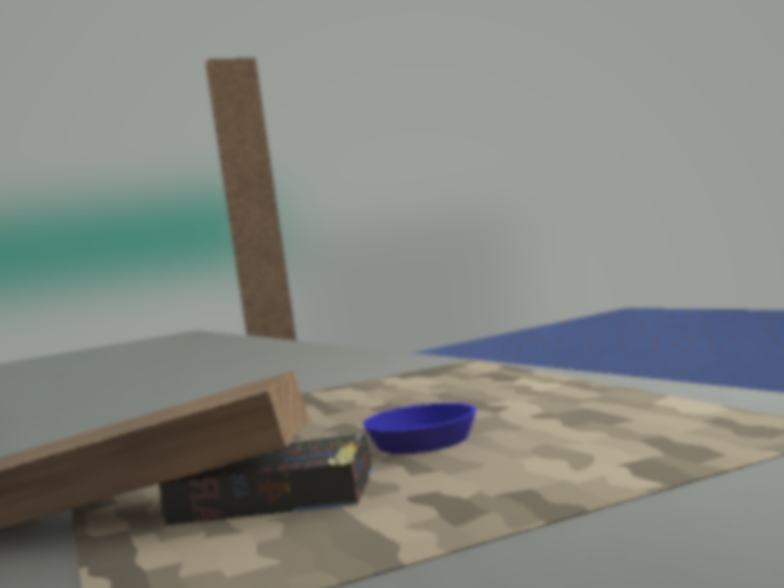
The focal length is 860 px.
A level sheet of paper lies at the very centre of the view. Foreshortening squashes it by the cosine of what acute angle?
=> 86 deg
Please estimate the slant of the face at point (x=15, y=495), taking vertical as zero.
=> 0 deg
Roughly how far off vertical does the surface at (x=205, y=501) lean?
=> 0 deg
